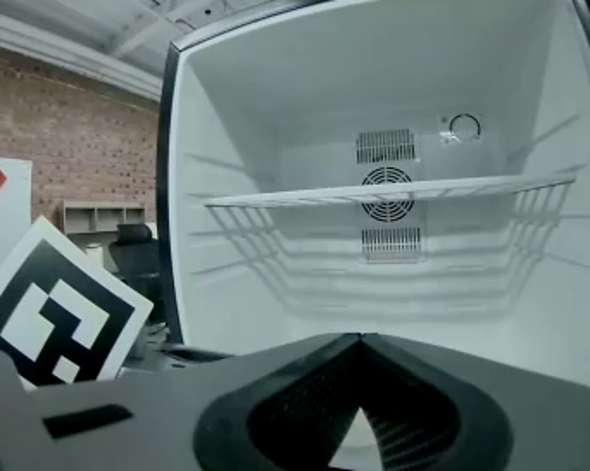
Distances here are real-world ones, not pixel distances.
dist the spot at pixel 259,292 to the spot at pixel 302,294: 3.3 in
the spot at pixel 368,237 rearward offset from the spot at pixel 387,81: 4.4 in
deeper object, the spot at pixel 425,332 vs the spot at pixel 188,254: the spot at pixel 425,332
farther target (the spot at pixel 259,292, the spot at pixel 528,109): the spot at pixel 259,292
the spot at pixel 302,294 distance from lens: 16.8 in
